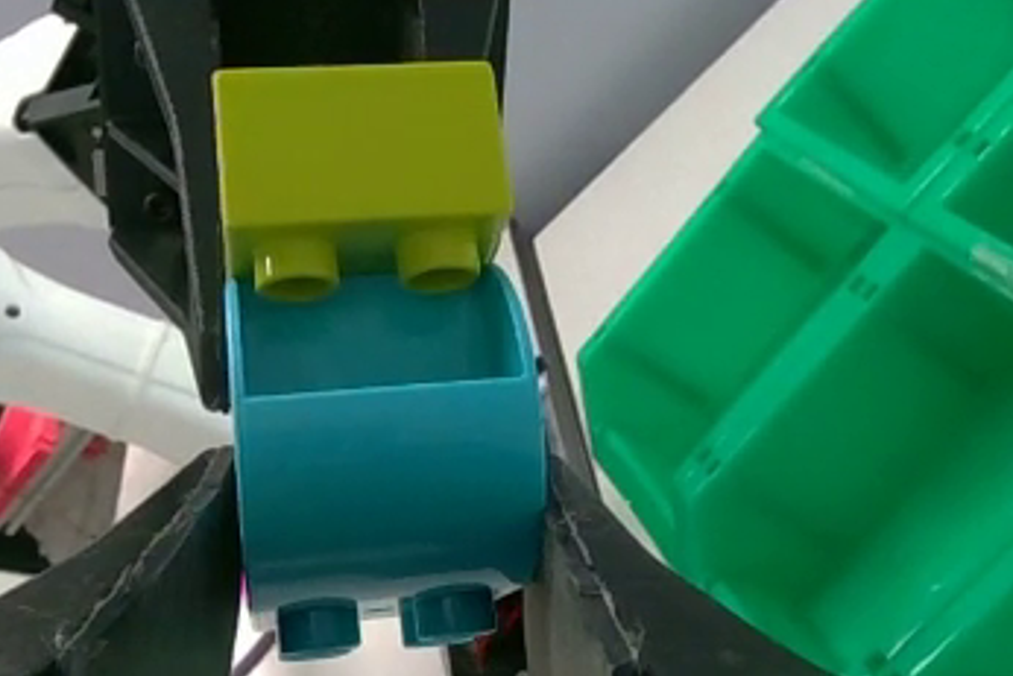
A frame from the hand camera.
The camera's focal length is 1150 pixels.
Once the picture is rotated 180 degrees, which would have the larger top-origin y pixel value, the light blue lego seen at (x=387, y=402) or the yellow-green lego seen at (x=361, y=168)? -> the yellow-green lego
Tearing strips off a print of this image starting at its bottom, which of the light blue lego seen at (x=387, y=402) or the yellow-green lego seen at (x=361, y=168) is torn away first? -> the light blue lego
